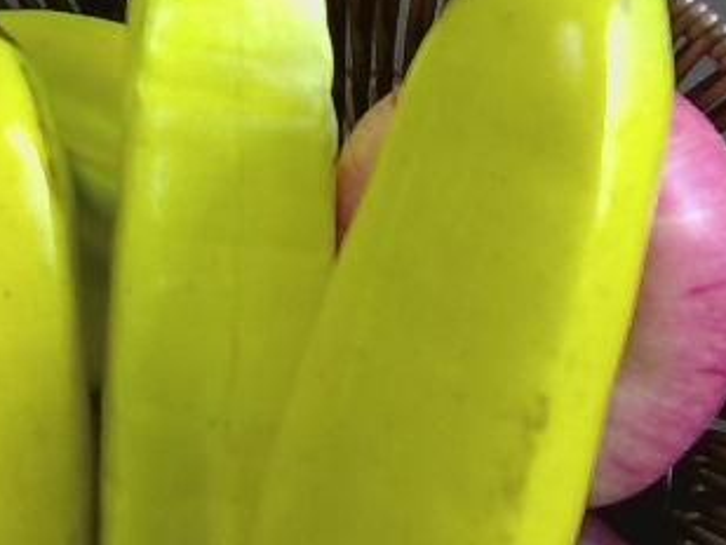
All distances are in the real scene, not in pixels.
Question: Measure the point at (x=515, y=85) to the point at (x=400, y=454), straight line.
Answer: Approx. 4.9 centimeters

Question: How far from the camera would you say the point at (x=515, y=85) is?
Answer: Approx. 13.8 centimeters

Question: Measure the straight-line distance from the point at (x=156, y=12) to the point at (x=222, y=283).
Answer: Approx. 4.4 centimeters

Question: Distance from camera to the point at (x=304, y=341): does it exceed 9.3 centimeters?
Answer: Yes

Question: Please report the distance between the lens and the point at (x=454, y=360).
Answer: Approx. 13.5 centimeters

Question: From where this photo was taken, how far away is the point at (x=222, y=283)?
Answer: Approx. 16.3 centimeters

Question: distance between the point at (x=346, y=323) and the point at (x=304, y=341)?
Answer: Approx. 2.0 centimeters

